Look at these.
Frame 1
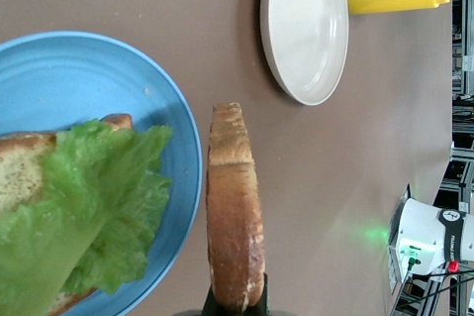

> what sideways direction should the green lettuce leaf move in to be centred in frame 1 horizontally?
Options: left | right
right
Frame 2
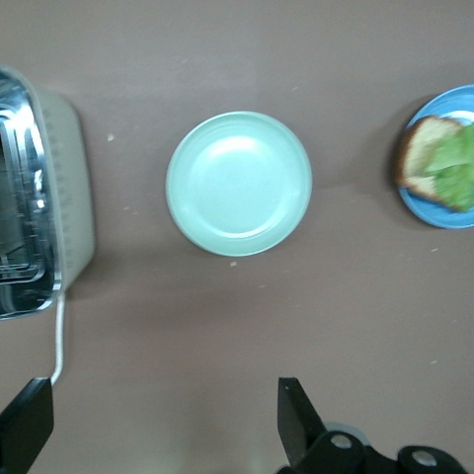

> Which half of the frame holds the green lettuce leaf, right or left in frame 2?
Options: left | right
right
